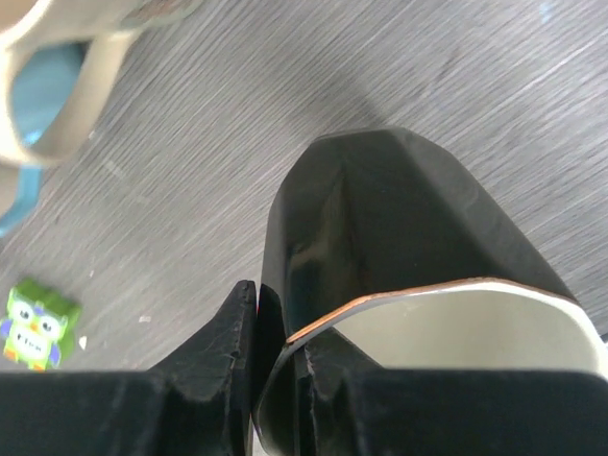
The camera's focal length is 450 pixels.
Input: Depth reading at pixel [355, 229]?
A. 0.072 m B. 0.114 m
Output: B
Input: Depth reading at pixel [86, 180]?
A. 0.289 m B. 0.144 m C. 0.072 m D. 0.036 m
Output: A
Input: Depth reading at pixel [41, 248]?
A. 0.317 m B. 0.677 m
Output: A
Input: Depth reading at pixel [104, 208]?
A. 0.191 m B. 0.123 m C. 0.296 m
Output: C
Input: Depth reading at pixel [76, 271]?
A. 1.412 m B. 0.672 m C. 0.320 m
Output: C
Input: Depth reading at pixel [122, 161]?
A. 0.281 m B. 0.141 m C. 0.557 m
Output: A
